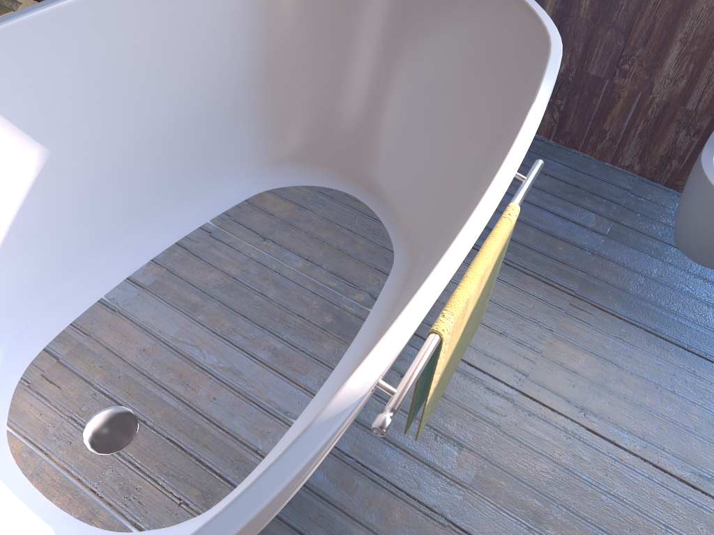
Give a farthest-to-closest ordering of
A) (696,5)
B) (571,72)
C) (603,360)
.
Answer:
(571,72), (696,5), (603,360)

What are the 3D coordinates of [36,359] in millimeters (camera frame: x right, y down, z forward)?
(-801, 229, 1546)

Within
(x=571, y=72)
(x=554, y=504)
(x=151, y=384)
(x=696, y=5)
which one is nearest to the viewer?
(x=554, y=504)

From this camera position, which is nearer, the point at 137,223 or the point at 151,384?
the point at 151,384

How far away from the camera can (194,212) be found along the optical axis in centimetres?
190

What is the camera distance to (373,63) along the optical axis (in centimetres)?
196

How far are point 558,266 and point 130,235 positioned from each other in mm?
1267

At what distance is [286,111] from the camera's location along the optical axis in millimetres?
2013

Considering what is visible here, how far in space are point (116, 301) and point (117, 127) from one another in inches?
18.5

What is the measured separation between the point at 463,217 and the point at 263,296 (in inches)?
23.9

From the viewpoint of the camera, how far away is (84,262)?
1680 mm

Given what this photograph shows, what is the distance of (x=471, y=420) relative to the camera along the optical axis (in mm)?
1504

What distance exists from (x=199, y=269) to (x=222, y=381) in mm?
384

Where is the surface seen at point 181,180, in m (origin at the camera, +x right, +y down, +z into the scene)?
(-0.53, -0.26, 1.86)

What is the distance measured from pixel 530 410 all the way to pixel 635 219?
0.87 metres

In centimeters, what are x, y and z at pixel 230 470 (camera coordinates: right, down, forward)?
(-28, 45, 138)

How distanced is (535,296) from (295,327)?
69cm

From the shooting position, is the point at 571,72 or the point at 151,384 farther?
the point at 571,72

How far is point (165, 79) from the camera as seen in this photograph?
1721 millimetres

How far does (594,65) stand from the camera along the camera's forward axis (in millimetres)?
2052

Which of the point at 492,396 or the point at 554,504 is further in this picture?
the point at 492,396

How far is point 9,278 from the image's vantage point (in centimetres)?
153

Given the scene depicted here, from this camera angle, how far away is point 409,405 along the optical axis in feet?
4.99
